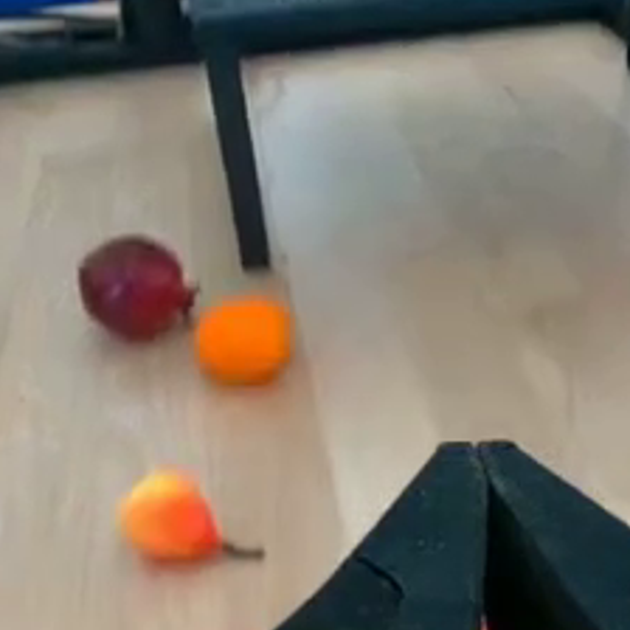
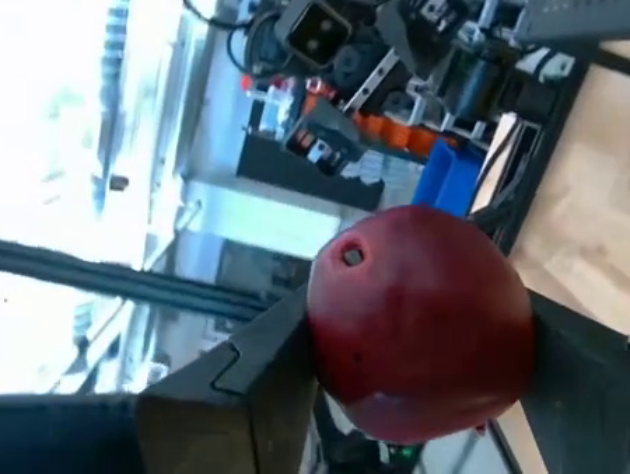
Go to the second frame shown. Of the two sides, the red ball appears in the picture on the right.
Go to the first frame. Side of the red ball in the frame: left.
